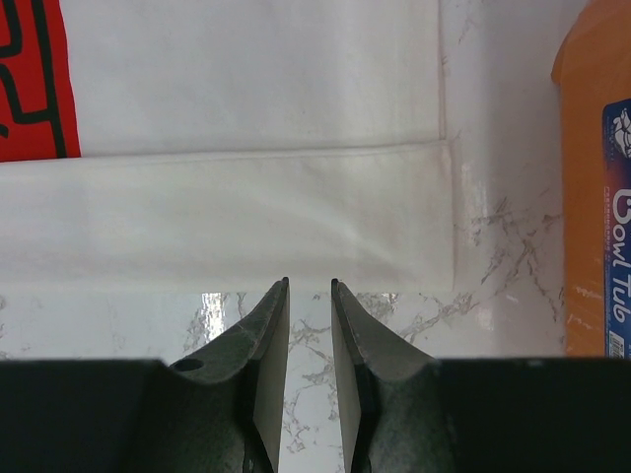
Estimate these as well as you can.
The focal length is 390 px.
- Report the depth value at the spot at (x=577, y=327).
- Roughly 7.9 in from the viewpoint.
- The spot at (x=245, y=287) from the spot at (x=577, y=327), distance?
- It comes to 7.4 in.
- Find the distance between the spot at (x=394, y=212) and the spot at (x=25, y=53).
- Around 9.6 in, point to point.
